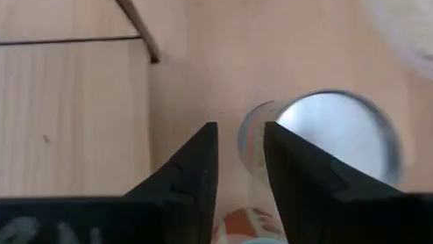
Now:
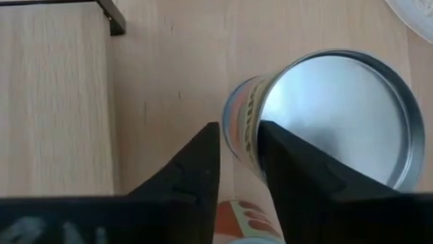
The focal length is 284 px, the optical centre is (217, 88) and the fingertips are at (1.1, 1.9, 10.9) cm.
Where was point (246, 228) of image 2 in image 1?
[260, 230]
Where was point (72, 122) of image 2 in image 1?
[120, 134]
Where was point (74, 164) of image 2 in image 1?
[120, 168]
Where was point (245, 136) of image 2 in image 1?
[259, 153]
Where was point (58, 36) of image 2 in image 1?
[111, 66]
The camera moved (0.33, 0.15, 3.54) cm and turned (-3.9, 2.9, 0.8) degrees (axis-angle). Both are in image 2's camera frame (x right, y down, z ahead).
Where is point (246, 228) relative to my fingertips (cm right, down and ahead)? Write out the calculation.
In image 1: (260, 230)
Lens distortion: small
With the camera's turn undone = (260, 230) rotated by (3.9, -2.9, -0.8) degrees = (246, 205)
Parallax in y = 205 − 228 = -23 px
Pixels from centre = 205 − 88 = 117 px
Depth = (focal length × move down − pixels from centre × move ahead) / parallax = (284 × 0.15 − 117 × 3.54) / (-23) = (42.6 − 414.18) / (-23) = -371.58 / (-23) = 16.2 cm
Right of the camera = (x − centre x) × depth / focal length = (246 − 217) × 16.2 / 284 = 1.7 cm
Down from the camera = (y − centre y) × depth / focal length = (228 − 88) × 16.2 / 284 = 8.0 cm
Offset = (right, down, depth) − fingertips = (1.7, 8.0, 16.2) − (1.1, 1.9, 10.9) = (0.6, 6.1, 5.3) cm
Between the fingers? no
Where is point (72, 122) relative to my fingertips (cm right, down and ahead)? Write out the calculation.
In image 1: (120, 134)
Lens distortion: small
With the camera's turn undone = (120, 134) rotated by (3.9, -2.9, -0.8) degrees = (105, 116)
Parallax in x = 105 − 72 = 33 px
Pixels from centre = 105 − 217 = -112 px
Depth = (focal length × move right − pixels from centre × move ahead) / parallax = (284 × 0.33 − (-112) × 3.54) / 33 = (93.72 − (-396.48)) / 33 = 490.2 / 33 = 14.9 cm
Right of the camera = (x − centre x) × depth / focal length = (72 − 217) × 14.9 / 284 = -7.6 cm
Down from the camera = (y − centre y) × depth / focal length = (122 − 88) × 14.9 / 284 = 1.8 cm
Offset = (right, down, depth) − fingertips = (-7.6, 1.8, 14.9) − (1.1, 1.9, 10.9) = (-8.7, -0.1, 4.0) cm
Between the fingers? no
